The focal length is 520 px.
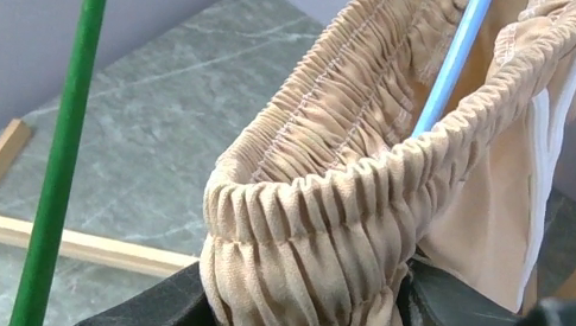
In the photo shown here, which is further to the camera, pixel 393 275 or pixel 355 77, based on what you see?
pixel 355 77

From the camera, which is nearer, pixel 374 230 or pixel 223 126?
pixel 374 230

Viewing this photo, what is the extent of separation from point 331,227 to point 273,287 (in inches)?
0.57

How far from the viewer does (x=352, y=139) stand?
150 millimetres

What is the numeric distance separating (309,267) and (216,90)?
595 millimetres

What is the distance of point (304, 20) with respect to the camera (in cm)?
72.7

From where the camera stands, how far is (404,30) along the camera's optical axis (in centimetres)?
17.0

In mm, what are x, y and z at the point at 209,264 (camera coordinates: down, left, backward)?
(18, 14, -94)

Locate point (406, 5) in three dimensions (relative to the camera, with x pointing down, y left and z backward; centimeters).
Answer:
(-5.3, -4.0, -17.1)

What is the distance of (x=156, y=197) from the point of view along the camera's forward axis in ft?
1.926

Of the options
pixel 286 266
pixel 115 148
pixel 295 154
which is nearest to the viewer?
pixel 286 266

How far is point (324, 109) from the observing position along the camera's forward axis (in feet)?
0.485

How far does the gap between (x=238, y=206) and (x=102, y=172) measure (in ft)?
1.846

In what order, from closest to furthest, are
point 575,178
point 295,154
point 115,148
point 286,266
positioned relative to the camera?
point 286,266, point 295,154, point 575,178, point 115,148

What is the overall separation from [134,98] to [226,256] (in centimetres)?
61.5

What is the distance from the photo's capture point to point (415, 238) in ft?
0.322

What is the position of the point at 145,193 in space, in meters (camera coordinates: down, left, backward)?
(0.035, 0.156, -0.591)

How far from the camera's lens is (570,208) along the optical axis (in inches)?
20.65

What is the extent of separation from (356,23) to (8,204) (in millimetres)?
557

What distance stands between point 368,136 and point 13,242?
51.9cm

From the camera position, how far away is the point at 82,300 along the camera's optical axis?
1.735 ft

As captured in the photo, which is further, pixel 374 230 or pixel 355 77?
pixel 355 77

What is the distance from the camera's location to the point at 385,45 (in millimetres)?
166
